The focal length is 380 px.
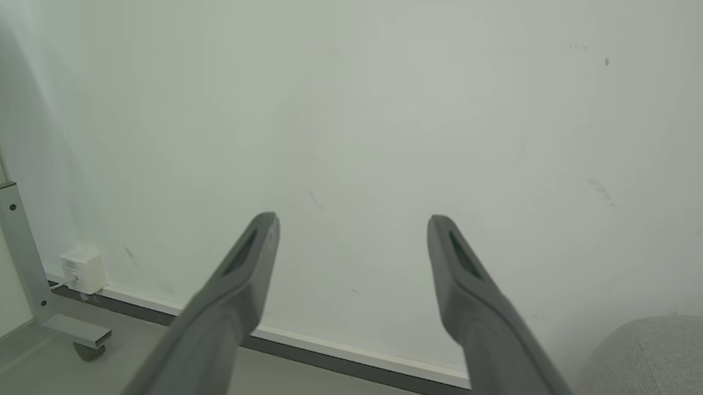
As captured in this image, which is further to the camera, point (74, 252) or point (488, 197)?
point (74, 252)

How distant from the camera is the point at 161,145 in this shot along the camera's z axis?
2.396 feet

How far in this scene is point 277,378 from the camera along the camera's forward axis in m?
0.751

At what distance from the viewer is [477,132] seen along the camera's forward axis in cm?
52.8

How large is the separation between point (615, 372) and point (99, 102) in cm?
93.8

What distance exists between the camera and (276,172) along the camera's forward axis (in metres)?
0.663

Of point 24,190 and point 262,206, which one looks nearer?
point 262,206

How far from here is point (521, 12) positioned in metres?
0.465

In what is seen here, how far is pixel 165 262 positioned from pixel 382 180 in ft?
1.784

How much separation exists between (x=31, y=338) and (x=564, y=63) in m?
1.139

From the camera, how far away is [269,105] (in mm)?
625

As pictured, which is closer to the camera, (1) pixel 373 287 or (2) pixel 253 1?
(2) pixel 253 1

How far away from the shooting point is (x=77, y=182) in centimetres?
84.9

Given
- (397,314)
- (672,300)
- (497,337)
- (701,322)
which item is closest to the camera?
(497,337)

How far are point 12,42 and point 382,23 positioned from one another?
0.808 metres

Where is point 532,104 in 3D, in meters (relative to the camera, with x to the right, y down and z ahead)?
(0.239, -0.124, 0.494)

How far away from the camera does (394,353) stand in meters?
0.706

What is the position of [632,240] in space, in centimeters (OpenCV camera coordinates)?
(38.7, 5.9, 50.4)

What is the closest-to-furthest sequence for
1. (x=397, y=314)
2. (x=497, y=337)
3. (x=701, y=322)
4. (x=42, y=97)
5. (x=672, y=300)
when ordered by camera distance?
(x=497, y=337), (x=701, y=322), (x=672, y=300), (x=397, y=314), (x=42, y=97)

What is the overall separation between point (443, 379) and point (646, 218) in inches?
16.58

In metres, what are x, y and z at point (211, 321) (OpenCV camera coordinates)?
(-0.028, 0.025, 0.075)

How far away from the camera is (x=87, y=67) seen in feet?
2.401

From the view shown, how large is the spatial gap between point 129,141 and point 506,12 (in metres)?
0.709
